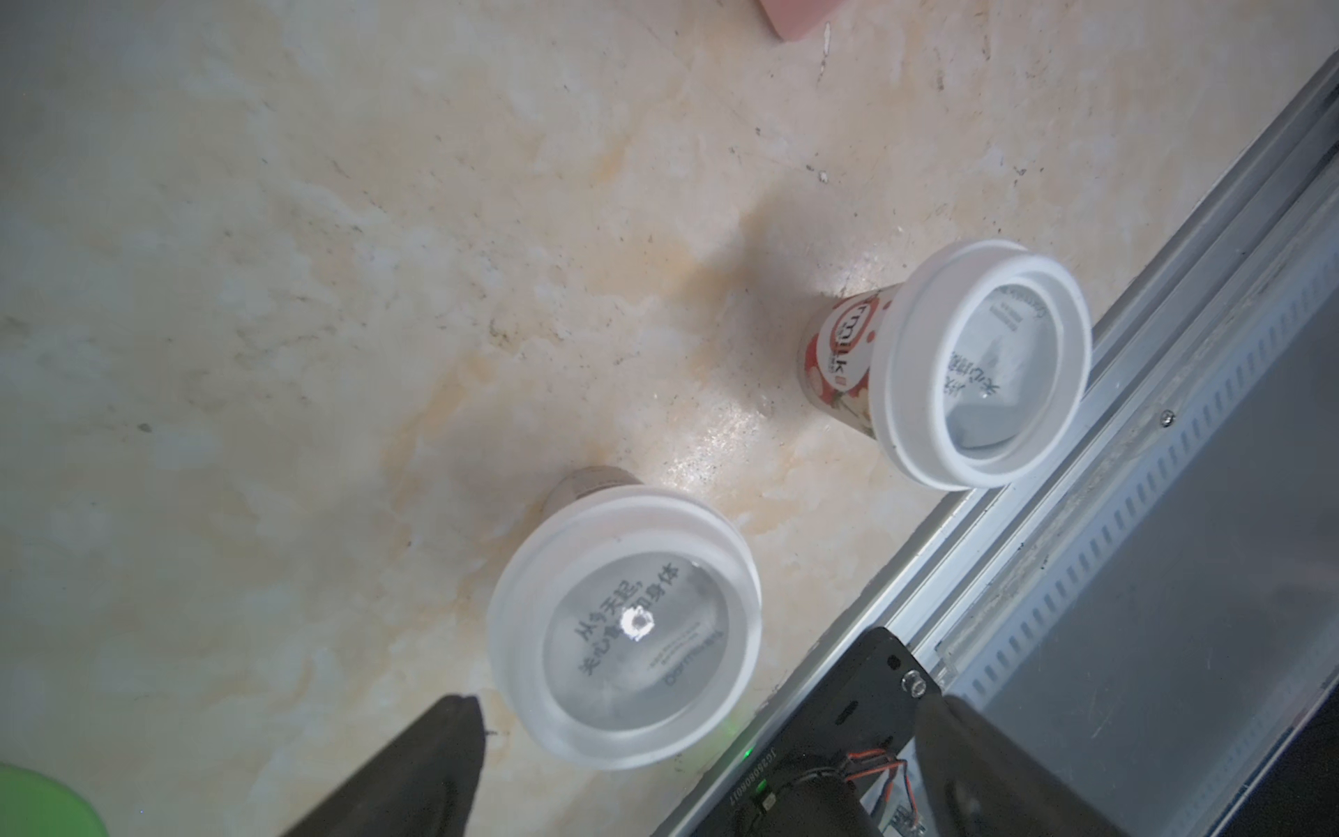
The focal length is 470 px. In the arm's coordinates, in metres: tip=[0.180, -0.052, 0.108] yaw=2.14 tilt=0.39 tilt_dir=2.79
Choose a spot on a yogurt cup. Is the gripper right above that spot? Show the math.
Yogurt cup: pixel (625, 626)
Going straight down, the gripper lands at: (649, 621)
Error right in the image ≈ -0.007 m
Error up in the image ≈ 0.001 m
Image right, in the arm's axes = (cos(yaw), sin(yaw)) = (cos(2.14), sin(2.14)) = (-0.539, 0.842)
Image up, in the arm's axes = (-sin(yaw), cos(yaw)) = (-0.842, -0.539)
Move = error right * image right + error up * image up = -0.007 * (-0.539, 0.842) + 0.001 * (-0.842, -0.539) = (0.003, -0.006) m
Target = tip + move = (0.180, -0.052) + (0.003, -0.006) = (0.183, -0.058) m
Length of the move = sqrt(0.003^2 + (-0.006)^2) = 0.007 m
Lined up (within 0.02 m)? 0.007 < 0.02, so yes
